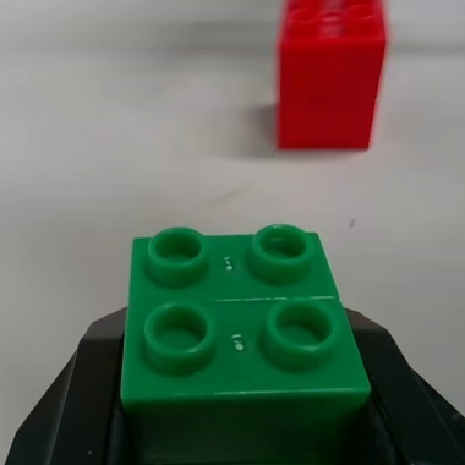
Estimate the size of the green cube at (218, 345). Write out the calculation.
Actual span ≈ 3.3 cm
Edges: (124, 345), (355, 345)
Span in the image = 355 - 124 = 231 px
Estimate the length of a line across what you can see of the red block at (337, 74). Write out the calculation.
Actual span ≈ 3.0 cm
Edges: (279, 74), (379, 74)
Span in the image = 379 - 279 = 100 px
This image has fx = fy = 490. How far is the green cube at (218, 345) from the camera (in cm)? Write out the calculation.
Distance from the camera = focal length × actual span / span in the image = 490 × 3.3 / 231 = 7.0 cm
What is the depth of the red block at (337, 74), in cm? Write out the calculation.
Distance from the camera = focal length × actual span / span in the image = 490 × 3.0 / 100 = 14.7 cm
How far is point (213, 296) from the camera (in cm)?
7.4
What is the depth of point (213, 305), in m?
0.073
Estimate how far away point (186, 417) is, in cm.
6.6
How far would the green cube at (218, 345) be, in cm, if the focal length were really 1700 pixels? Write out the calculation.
Distance from the camera = focal length × actual span / span in the image = 1700 × 3.3 / 231 = 24.3 cm
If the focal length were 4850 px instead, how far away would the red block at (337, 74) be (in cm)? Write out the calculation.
Distance from the camera = focal length × actual span / span in the image = 4850 × 3.0 / 100 = 145.5 cm
